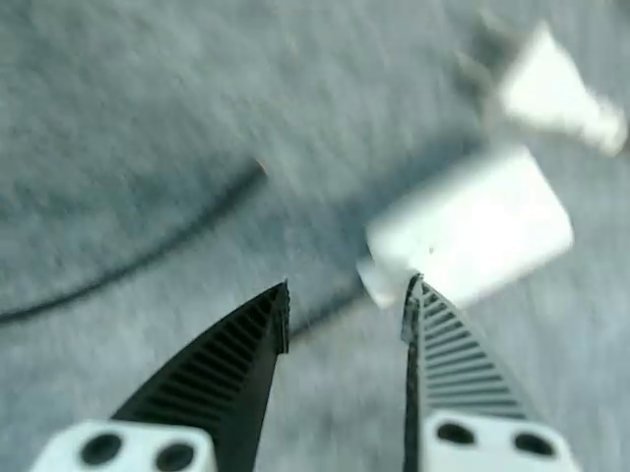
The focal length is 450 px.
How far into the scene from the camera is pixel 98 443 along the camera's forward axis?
0.073 metres

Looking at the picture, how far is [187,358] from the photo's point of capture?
3.81 inches

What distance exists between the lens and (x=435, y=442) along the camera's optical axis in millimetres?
80

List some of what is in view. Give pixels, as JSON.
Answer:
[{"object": "white outlet socket block", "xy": [471, 229]}, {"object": "white two-prong plug", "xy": [551, 86]}]

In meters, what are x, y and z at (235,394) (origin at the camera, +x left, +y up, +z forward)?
(0.014, -0.033, 0.089)

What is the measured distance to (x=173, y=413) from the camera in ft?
0.270

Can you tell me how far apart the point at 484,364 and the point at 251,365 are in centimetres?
5.3

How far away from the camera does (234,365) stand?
9.7 cm

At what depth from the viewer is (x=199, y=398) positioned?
0.282ft

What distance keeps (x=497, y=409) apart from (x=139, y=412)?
0.070 meters

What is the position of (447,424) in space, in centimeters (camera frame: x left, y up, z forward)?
(-2.7, -3.7, 8.6)

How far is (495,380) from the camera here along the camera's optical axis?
0.098 meters

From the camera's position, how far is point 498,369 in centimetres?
10.0

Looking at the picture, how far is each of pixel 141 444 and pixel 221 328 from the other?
38 mm

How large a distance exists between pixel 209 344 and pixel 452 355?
0.184 feet
